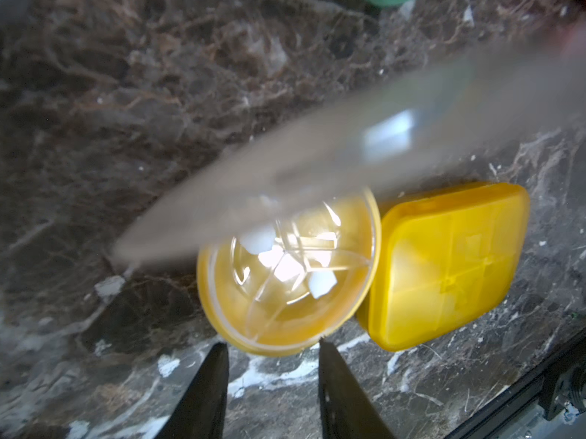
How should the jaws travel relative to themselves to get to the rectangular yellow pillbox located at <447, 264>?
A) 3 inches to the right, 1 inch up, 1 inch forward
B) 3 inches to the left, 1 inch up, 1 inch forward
A
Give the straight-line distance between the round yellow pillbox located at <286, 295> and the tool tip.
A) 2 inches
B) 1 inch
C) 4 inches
B
